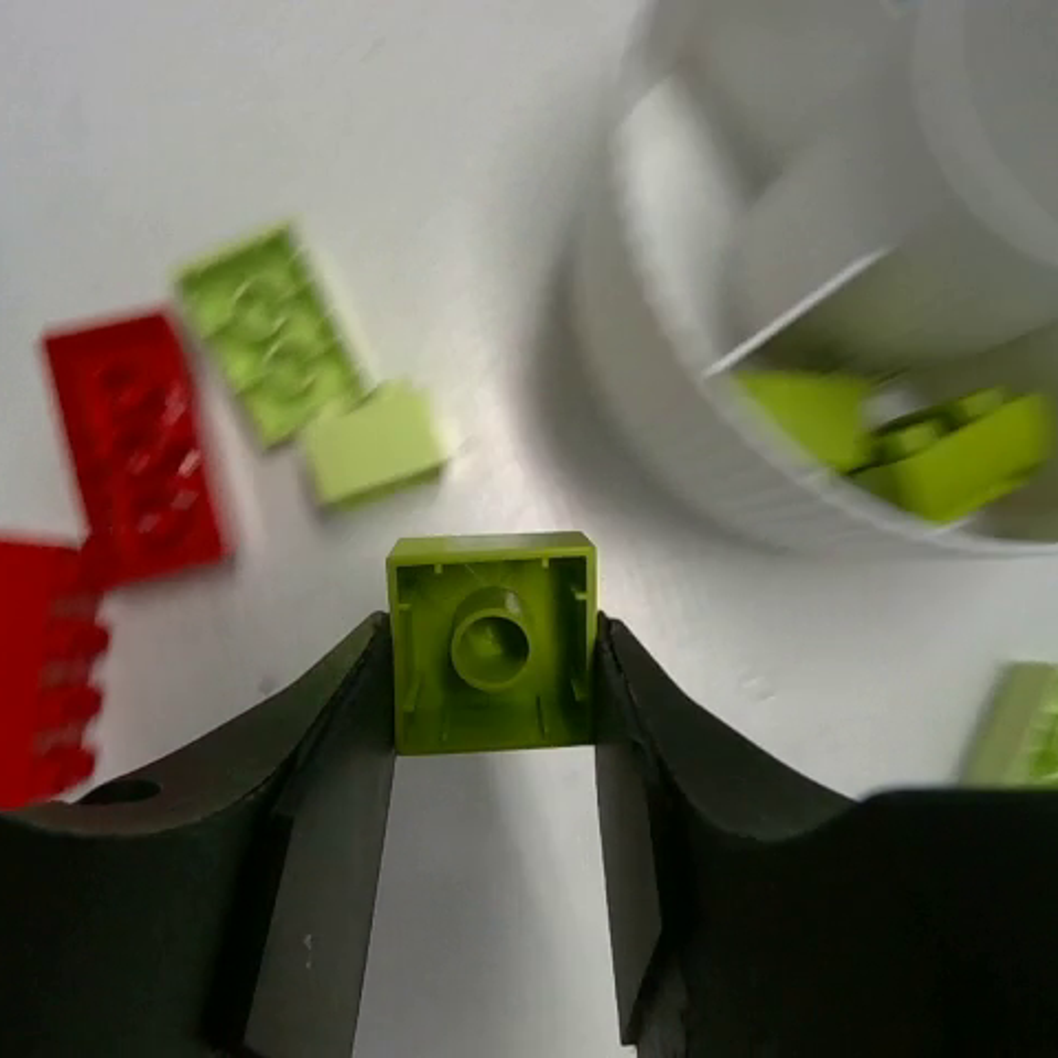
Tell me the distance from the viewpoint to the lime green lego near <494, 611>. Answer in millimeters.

128 millimeters

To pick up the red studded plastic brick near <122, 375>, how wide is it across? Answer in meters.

0.030 meters

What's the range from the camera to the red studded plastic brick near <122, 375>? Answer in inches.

8.2 inches

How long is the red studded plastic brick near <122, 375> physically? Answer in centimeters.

6.3 centimeters

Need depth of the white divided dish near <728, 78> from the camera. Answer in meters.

0.213 meters

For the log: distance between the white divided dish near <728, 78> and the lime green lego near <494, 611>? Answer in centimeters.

16.1 centimeters

